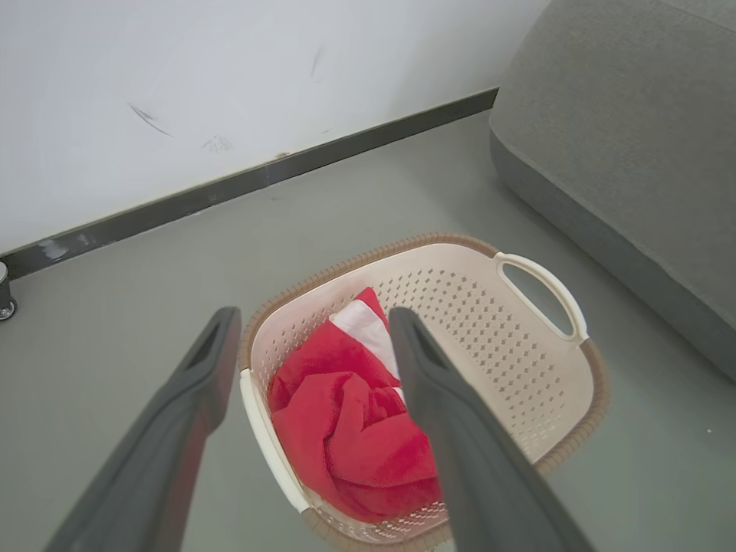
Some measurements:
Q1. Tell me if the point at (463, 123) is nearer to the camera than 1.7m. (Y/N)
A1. Y

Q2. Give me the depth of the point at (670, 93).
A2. Looking through the camera, the point at (670, 93) is about 0.40m away.

